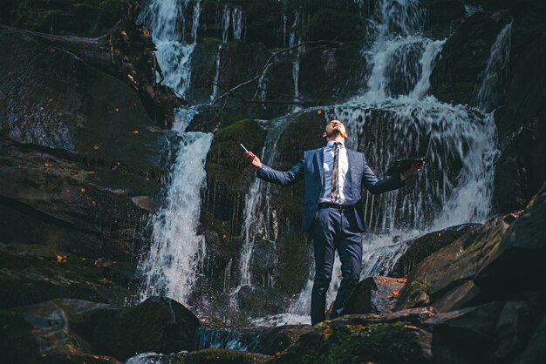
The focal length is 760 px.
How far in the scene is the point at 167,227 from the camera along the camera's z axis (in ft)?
42.8

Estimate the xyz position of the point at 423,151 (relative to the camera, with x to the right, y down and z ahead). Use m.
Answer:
(2.77, -0.57, 13.99)

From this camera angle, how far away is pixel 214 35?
22359mm

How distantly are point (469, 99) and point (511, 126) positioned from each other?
257 centimetres

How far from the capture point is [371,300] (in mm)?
7570

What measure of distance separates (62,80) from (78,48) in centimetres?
130

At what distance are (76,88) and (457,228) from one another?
7920 mm

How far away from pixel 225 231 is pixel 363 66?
8023 millimetres

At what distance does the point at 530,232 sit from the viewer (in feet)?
18.2

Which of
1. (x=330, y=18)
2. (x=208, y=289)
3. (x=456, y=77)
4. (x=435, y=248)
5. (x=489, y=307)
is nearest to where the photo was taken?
(x=489, y=307)

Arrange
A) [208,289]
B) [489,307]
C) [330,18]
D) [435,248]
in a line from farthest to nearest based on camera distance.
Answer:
[330,18], [208,289], [435,248], [489,307]

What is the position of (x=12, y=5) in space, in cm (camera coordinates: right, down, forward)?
(-672, -456, 1961)

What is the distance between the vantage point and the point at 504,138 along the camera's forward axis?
13.8 m

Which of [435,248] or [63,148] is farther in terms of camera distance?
[63,148]

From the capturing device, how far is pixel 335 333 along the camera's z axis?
248 inches

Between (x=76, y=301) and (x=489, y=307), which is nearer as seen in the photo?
(x=489, y=307)

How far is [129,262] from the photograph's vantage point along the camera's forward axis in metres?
12.5

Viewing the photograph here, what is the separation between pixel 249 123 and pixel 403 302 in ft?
24.8

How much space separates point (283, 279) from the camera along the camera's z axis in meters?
12.4

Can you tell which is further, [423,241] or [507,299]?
[423,241]

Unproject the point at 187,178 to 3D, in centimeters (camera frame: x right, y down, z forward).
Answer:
(-157, -7, 1389)

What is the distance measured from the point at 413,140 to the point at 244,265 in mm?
3981

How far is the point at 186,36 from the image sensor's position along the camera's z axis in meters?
22.3
